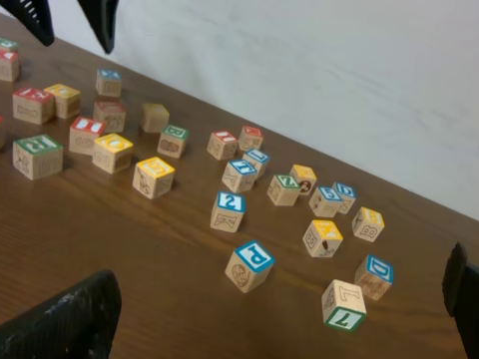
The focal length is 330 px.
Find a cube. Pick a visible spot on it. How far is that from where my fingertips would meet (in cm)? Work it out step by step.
Where the fingertips would meet: pixel (277, 296), depth ≈ 9.5 cm
Cube: pixel (251, 262), depth ≈ 28.9 cm
Ahead = object depth - fingertip depth = 28.9 - 9.5 = 19.4 cm
Right of the fingertips ≈ -2.3 cm
Down from the fingertips ≈ 4.1 cm
Total distance = √(ahead² + right² + down²) = √(19.4² + (-2.3)² + 4.1²) = 20.0 cm
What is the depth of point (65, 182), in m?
0.324
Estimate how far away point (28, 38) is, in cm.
56.3
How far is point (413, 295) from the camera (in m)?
0.384
